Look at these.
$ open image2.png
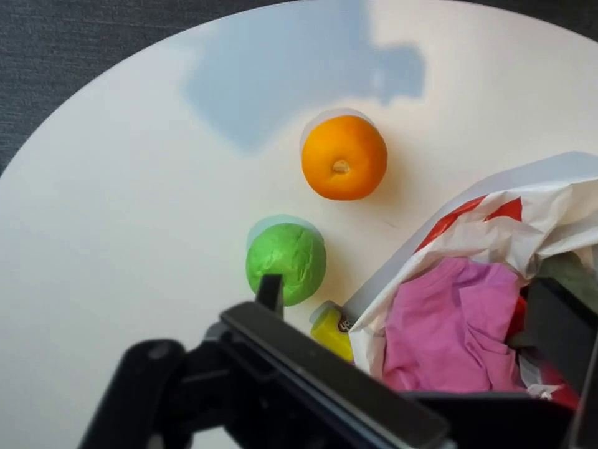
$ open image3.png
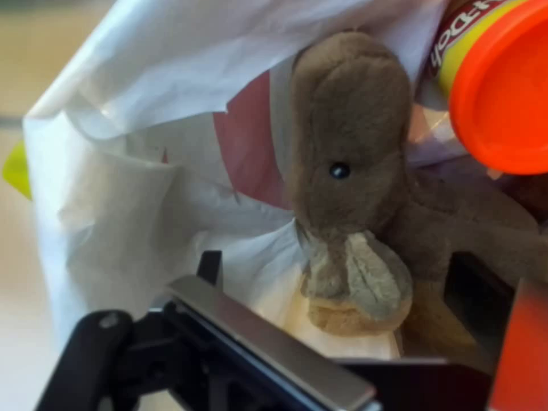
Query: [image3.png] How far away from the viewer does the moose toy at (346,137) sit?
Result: Depth: 13.5 cm.
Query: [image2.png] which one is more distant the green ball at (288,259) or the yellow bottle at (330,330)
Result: Looks like the yellow bottle.
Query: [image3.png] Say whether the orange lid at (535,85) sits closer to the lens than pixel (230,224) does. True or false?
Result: true
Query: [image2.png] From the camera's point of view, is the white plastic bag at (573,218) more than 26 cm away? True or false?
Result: true
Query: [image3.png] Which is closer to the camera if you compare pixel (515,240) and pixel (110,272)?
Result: Pixel (110,272) is the nearer one.
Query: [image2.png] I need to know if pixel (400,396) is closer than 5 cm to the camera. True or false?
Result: false
